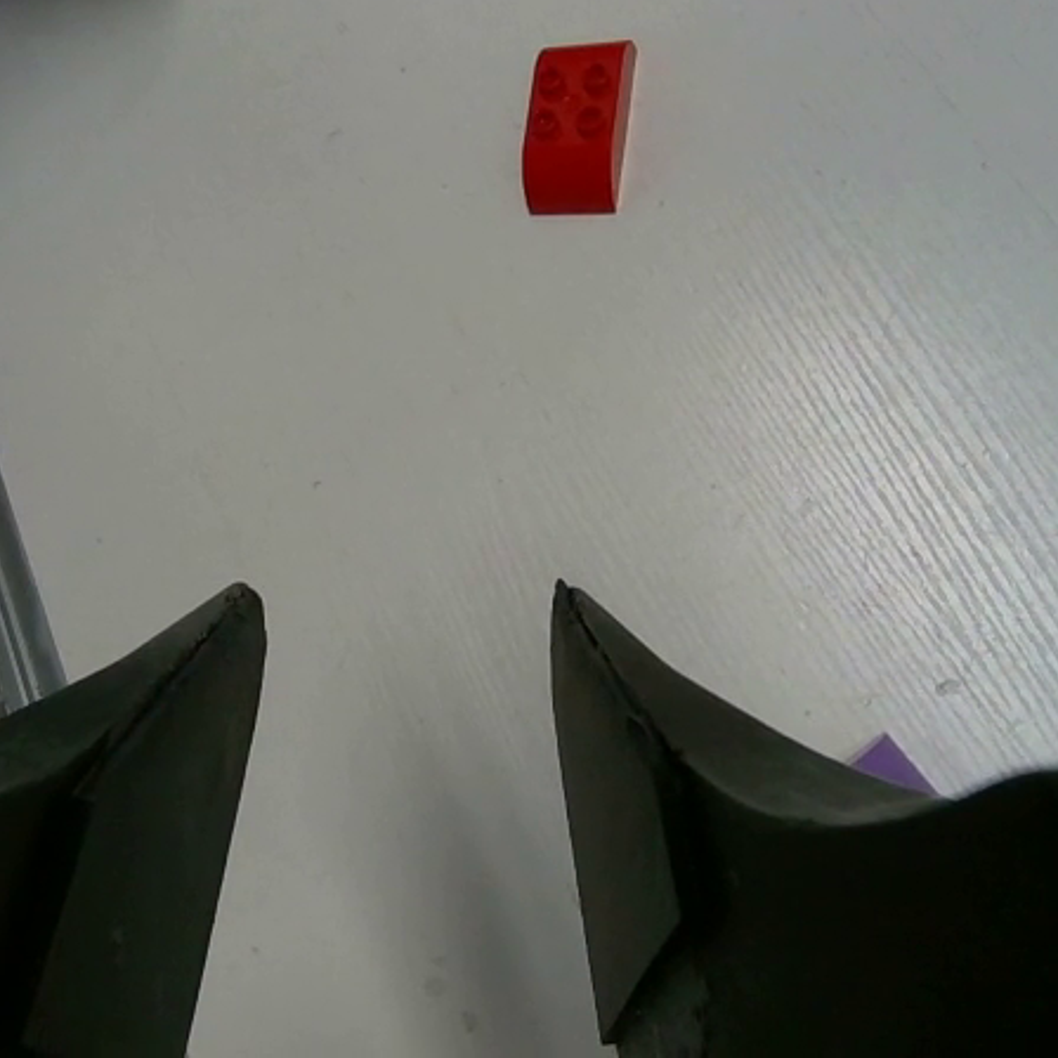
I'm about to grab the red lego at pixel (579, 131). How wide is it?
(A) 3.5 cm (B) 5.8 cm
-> A
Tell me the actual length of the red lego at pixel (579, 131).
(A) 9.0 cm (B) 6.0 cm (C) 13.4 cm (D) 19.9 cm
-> B
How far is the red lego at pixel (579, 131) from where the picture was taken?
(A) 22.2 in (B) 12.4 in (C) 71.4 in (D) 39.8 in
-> B
